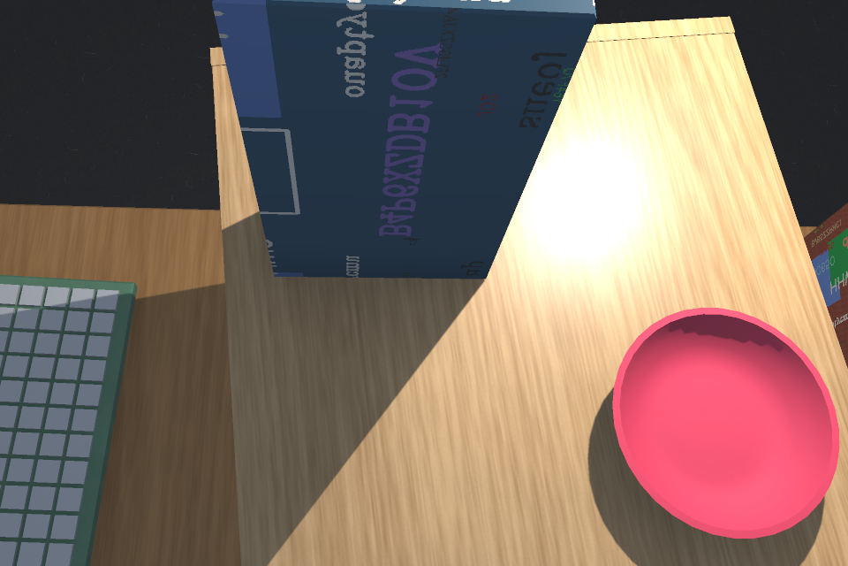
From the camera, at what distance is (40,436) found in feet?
1.940

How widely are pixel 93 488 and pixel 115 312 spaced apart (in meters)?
0.134

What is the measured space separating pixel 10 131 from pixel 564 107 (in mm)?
1342

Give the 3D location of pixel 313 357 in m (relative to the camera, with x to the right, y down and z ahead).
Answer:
(-0.047, 0.032, 0.342)

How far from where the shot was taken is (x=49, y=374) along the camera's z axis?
606 mm

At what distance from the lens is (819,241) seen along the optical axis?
0.654 meters

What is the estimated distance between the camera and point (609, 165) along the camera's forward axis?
39.0 centimetres

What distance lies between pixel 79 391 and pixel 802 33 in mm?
1633

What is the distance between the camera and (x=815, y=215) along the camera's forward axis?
5.027 ft

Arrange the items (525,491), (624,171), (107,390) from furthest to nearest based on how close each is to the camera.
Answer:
(107,390)
(624,171)
(525,491)

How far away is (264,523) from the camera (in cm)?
31.6

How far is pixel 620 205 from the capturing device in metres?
0.382

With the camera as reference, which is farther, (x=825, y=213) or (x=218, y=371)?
(x=825, y=213)

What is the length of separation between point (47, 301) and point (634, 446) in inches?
19.08

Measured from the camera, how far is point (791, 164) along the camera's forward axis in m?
1.570

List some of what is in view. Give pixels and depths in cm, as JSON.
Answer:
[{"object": "box", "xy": [395, 125], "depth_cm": 24.3}]

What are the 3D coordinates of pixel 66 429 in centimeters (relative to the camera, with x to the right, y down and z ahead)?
(-26.3, 10.7, 59.2)

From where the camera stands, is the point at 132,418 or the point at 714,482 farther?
the point at 132,418
